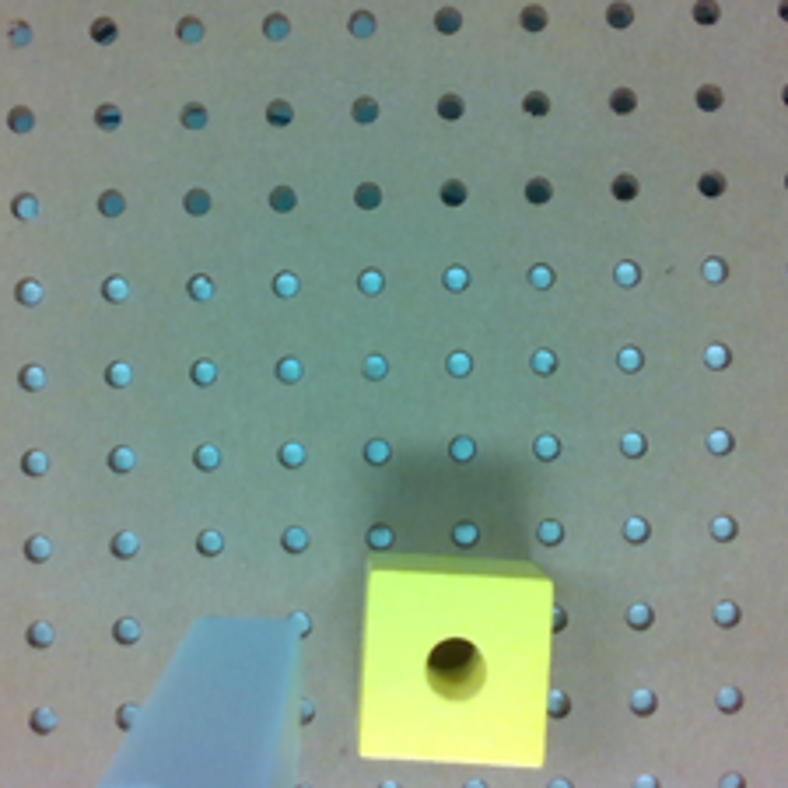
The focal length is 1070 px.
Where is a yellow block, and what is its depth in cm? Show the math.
Location: (457, 639)
Edge pixels: (366, 655), (548, 665)
Apparent span = √((548 - 366)² + (665 - 655)²) = 182 px
Physical span ≈ 4.8 cm
Distance from the camera = focal length × physical span / apparent span = 1070 × 4.8 / 182 = 28.2 cm
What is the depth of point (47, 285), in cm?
31.5
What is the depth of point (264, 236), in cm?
31.5
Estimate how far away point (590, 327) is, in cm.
31.4
